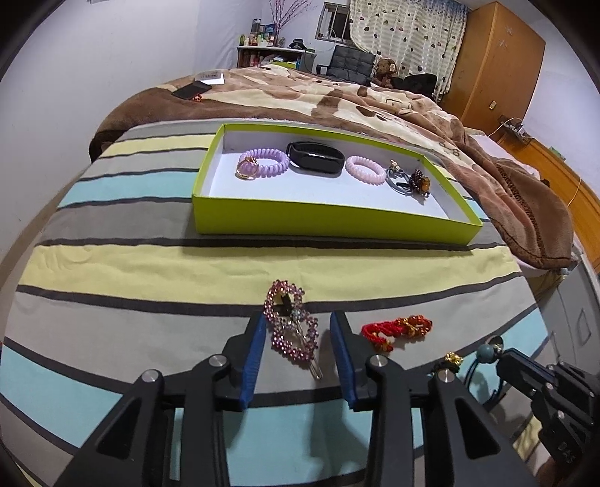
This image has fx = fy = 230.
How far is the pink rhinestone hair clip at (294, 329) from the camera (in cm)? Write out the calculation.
Physical size ≈ 2.7 cm
Endpoints: (271, 336), (317, 324)
Size in pixels = √((317 − 271)² + (336 − 324)²) = 48 px
Depth = focal length × physical size ÷ size in pixels = 230 × 2.7 ÷ 48 = 12.9 cm
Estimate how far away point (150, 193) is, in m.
0.18
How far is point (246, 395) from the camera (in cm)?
6.7
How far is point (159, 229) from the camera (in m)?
0.15
